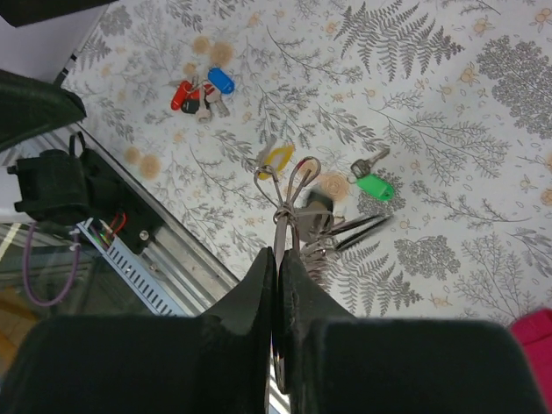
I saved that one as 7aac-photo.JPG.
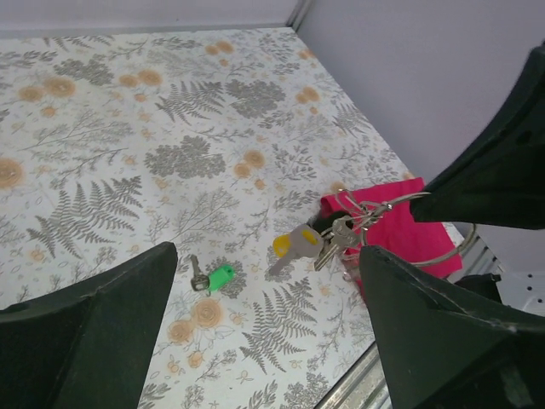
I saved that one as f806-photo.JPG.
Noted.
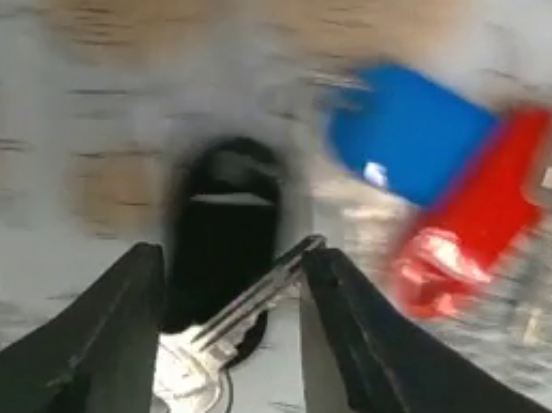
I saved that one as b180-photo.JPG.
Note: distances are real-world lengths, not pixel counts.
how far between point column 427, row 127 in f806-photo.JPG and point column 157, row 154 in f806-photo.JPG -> 0.620 m
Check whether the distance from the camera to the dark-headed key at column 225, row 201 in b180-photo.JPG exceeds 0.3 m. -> no
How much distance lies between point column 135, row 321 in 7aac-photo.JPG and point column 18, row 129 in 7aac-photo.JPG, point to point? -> 0.152 m
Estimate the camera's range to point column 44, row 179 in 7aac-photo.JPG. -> 0.418 m
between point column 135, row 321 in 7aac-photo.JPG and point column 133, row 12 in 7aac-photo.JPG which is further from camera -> point column 133, row 12 in 7aac-photo.JPG
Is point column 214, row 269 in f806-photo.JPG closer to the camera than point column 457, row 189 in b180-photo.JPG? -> no
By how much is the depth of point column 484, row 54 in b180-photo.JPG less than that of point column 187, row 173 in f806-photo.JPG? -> 0.374 m
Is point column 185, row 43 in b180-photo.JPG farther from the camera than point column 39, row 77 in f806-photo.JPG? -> no
